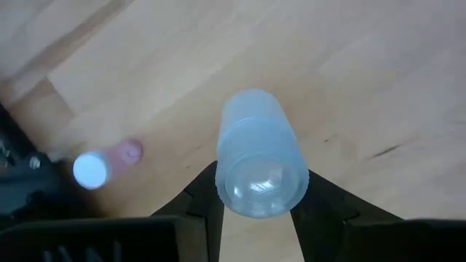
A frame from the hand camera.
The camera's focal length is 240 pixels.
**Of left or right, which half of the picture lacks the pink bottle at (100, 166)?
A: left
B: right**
B: right

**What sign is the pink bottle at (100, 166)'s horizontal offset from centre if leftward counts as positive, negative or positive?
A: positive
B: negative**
A: positive

